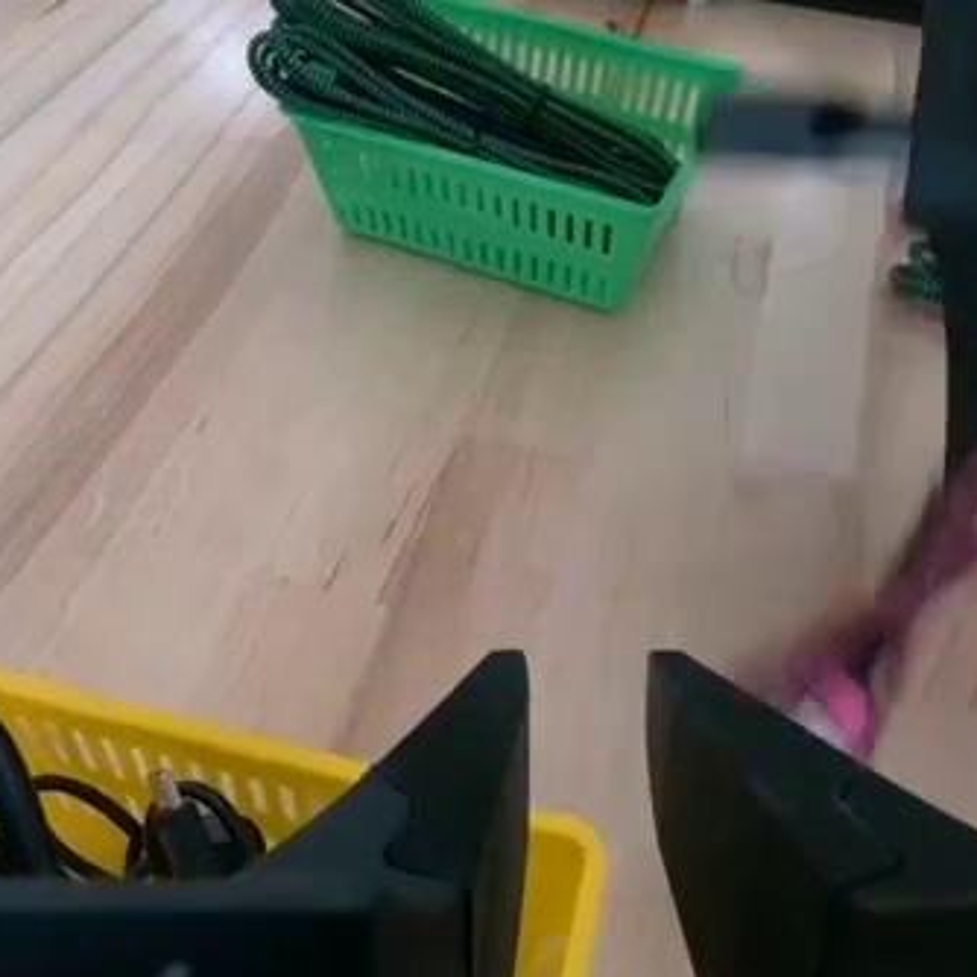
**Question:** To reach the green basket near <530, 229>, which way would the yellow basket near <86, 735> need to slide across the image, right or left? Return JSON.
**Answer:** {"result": "right"}

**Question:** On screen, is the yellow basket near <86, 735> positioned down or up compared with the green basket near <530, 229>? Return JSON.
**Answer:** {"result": "down"}

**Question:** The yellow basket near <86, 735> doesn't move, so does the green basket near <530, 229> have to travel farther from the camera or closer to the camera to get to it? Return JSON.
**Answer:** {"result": "closer"}

